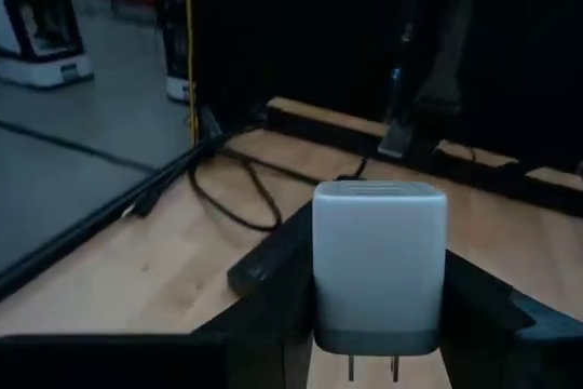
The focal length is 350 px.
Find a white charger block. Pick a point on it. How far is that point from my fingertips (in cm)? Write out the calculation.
Where the fingertips would meet: pixel (367, 258), depth: about 11.0 cm
White charger block: pixel (379, 217), depth: about 8.1 cm
Ahead = object depth - fingertip depth = 8.1 - 11.0 = -2.9 cm
Right of the fingertips: about 0.0 cm
Down from the fingertips: about -1.4 cm
Total distance = sqrt(ahead^2 + right^2 + down^2) = sqrt((-2.9)^2 + 0.0^2 + (-1.4)^2) = 3.2 cm
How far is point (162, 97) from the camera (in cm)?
264.0
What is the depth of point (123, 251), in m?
0.44
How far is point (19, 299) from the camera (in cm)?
36.6
